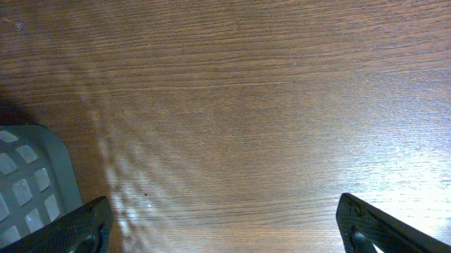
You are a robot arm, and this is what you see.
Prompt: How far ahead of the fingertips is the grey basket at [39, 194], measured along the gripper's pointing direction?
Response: Approximately 3.9 in.

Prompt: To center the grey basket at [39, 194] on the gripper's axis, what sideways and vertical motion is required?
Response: Left by 7.2 in and down by 3.3 in.

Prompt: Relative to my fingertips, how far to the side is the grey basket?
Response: Left by 7.2 in.

